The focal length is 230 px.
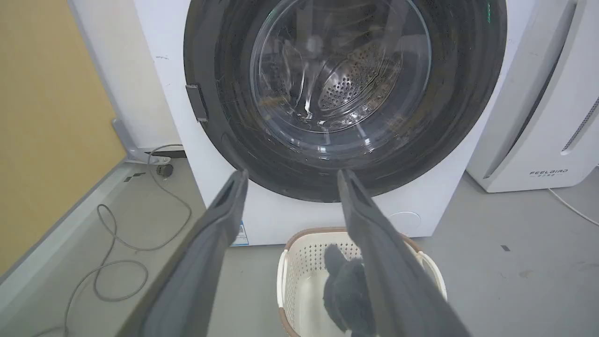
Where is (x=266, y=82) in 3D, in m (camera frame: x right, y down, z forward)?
(-0.057, -0.147, 0.422)

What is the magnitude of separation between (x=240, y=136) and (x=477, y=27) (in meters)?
0.410

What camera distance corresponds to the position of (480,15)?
0.305 m

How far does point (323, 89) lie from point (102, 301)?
77.7 cm

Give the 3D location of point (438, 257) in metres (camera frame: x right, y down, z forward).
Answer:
(0.398, 0.269, 0.639)

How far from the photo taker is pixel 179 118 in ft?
1.412

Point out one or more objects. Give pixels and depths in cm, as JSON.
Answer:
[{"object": "wide yellow wall", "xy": [46, 116], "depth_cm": 68.3}, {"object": "steel drum", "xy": [348, 84], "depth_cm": 45.2}]

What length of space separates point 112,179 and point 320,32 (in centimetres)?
106.2

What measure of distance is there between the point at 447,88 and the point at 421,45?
0.084 m

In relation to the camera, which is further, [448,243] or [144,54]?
[144,54]

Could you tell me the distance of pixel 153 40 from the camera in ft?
1.162

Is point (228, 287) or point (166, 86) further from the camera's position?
point (228, 287)

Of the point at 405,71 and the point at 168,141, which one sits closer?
the point at 405,71

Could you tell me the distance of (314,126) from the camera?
1.609 ft

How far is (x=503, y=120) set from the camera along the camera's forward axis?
71.8 cm

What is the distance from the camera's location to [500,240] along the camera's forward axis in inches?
26.29

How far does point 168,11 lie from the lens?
335 millimetres

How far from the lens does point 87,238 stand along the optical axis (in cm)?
75.7
